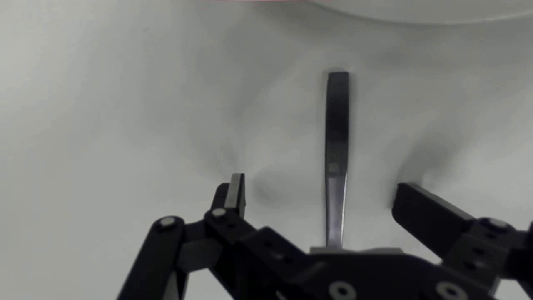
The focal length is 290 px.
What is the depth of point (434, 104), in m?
0.133
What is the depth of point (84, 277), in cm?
22.1
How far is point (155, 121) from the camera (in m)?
0.162
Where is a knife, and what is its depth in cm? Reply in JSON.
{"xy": [336, 156], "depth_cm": 14.8}
